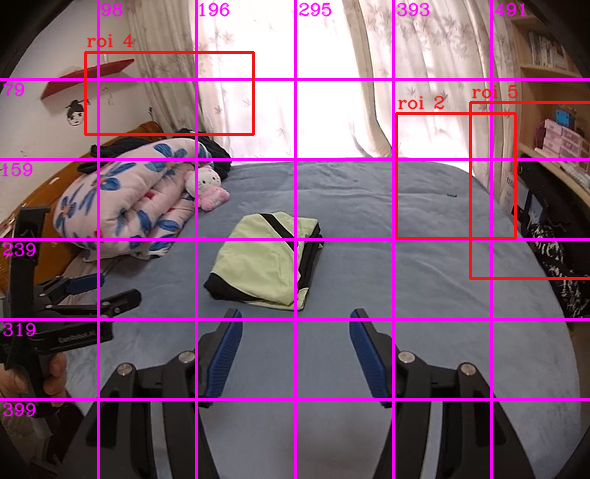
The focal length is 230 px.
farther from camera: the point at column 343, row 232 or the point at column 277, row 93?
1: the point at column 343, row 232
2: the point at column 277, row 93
2
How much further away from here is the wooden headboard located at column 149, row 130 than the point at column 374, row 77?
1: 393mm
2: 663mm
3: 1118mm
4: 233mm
1
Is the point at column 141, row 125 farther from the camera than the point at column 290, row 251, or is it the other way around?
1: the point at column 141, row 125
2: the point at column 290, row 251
1
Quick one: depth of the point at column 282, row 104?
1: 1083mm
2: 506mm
1
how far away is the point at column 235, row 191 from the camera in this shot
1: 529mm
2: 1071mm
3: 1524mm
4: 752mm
2
